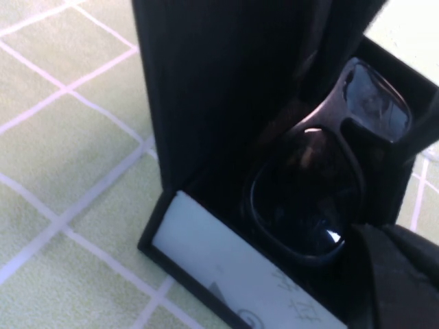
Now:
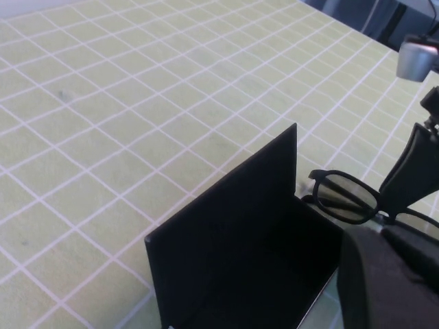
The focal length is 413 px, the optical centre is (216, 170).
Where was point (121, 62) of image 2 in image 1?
out of view
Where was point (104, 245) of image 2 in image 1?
[48, 67]
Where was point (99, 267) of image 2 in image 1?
[42, 100]
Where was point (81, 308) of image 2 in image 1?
[9, 163]
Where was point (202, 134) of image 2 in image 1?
out of view
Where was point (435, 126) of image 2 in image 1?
moved
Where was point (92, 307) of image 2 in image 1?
[32, 162]
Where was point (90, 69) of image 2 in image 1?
out of view
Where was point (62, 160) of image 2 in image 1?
out of view
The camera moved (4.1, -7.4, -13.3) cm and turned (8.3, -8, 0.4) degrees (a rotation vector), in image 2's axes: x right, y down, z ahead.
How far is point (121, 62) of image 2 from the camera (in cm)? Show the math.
Same point in image 1: out of view, so can't triangulate
Depth by eye ≈ 52.4 cm
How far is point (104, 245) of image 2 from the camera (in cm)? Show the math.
Same point in image 1: (48, 67)
Lens distortion: small
With the camera's turn undone = (48, 67) rotated by (-8.3, 8, -0.4) degrees = (115, 133)
Disparity in y = 133 - 245 = -112 px
Pixels from centre = 133 - 170 = -37 px
Depth = (focal length · move down - pixels from centre · move ahead) / disparity = (413 · (-7.4) - (-37) · (-13.3)) / (-112) = (-3056.2 - 492.1) / (-112) = -3548.3 / (-112) = 31.7 cm
